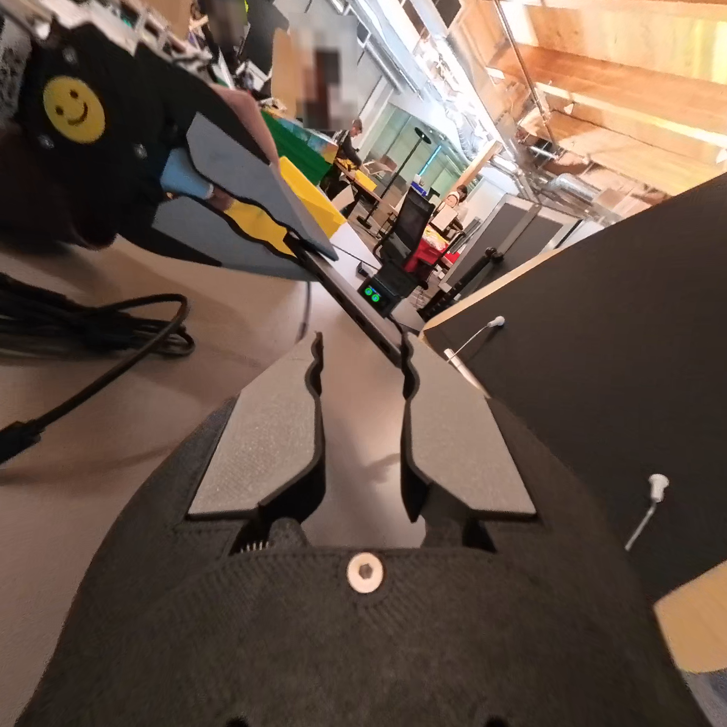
1. How far is pixel (x=420, y=3) from me, looking through this camera, in centimetres?
Pixel (x=420, y=3) sits about 359.6 centimeters away.
2. Tell me how far into the scene pixel (x=182, y=155) sits, measured from the camera. Answer in centimetres.
Pixel (x=182, y=155) sits about 17.3 centimeters away.
3. Relative to the camera, is pixel (x=626, y=46) farther off than pixel (x=91, y=481)? Write 1 for yes and 0 for no.
1
4. Could you check if pixel (x=477, y=465) is closer to the camera than 3 centimeters? Write 1 for yes and 0 for no.
0
5. Quick one: depth of pixel (x=514, y=19), in centimetres?
The camera is 416.5 centimeters from pixel (x=514, y=19).
6. Guess how far pixel (x=715, y=651) is from the lens. Answer in centimetres.
Pixel (x=715, y=651) sits about 20.0 centimeters away.
